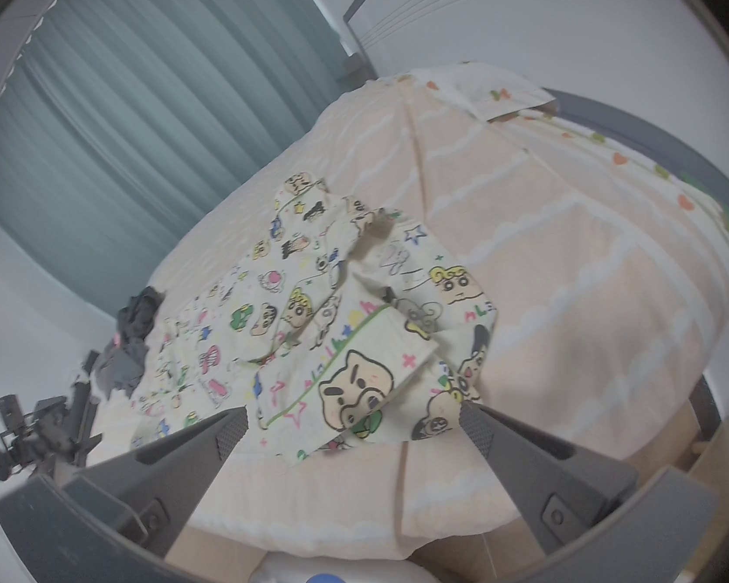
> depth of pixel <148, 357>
About 45.6 centimeters
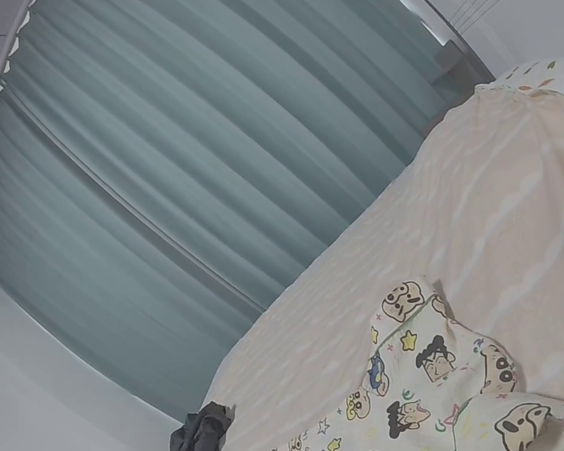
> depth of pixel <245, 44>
About 152.3 centimeters
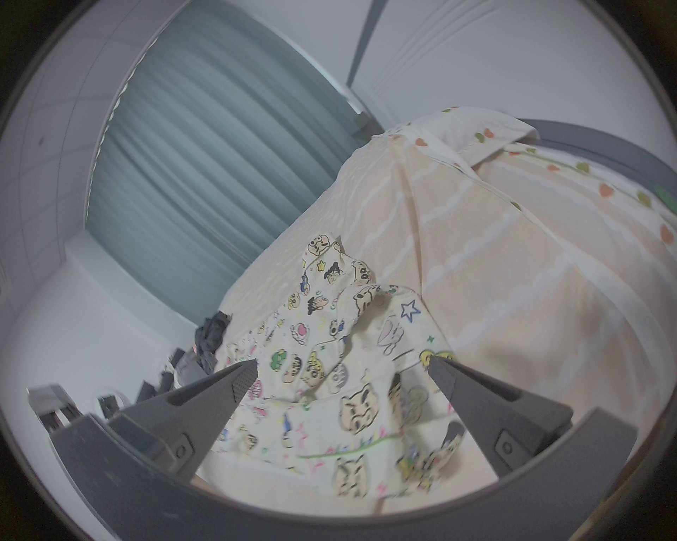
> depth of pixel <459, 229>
About 19.9 centimeters
